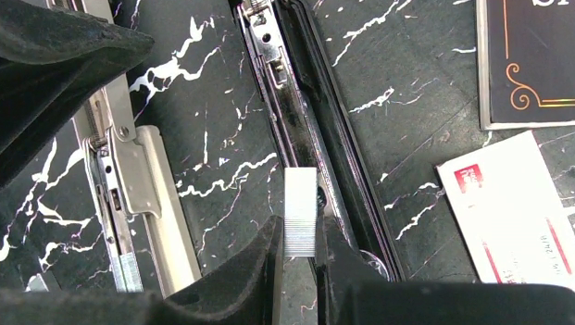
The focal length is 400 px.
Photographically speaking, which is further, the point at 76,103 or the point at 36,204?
the point at 36,204

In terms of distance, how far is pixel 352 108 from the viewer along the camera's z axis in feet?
0.610

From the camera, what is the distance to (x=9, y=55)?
8.3cm

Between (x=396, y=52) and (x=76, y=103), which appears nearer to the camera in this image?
(x=76, y=103)

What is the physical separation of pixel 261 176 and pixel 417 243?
8.2 cm

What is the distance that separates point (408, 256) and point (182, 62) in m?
0.153

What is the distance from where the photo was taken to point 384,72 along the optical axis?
0.594 ft

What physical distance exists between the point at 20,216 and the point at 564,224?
11.84 inches

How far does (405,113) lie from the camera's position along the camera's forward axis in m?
0.177

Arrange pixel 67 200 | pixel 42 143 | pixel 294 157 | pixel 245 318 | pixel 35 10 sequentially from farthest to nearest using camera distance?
1. pixel 67 200
2. pixel 294 157
3. pixel 42 143
4. pixel 35 10
5. pixel 245 318

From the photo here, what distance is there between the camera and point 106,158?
8.18 inches

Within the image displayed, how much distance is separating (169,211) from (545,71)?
7.17 inches

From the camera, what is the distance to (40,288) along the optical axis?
0.826ft

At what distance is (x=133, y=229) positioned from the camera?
7.90 inches

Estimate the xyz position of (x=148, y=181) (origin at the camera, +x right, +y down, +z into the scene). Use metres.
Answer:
(-0.071, 0.010, 0.213)

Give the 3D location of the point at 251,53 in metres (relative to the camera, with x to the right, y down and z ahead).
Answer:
(-0.015, -0.046, 0.174)

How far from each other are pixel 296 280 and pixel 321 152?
0.067 meters

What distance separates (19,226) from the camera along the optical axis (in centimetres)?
26.7

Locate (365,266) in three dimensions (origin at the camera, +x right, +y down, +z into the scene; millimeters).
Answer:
(18, 24, 93)

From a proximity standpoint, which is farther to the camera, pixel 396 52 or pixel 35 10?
pixel 396 52

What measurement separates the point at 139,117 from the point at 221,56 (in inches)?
2.37

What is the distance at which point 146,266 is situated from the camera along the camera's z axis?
0.655ft

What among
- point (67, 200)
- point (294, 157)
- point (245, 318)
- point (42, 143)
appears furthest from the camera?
point (67, 200)
